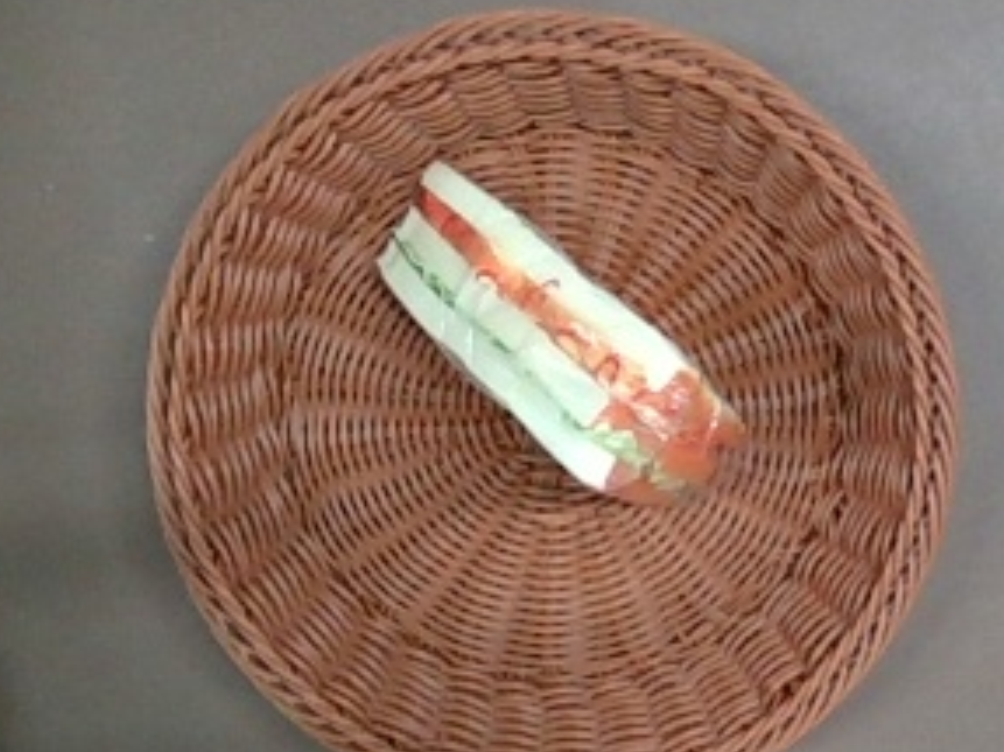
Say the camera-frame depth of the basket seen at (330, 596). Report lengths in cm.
53.3 cm

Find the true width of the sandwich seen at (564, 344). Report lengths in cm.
4.9 cm

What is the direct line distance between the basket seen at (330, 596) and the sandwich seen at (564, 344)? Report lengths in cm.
16.9 cm

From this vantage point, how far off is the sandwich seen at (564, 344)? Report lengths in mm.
433 mm

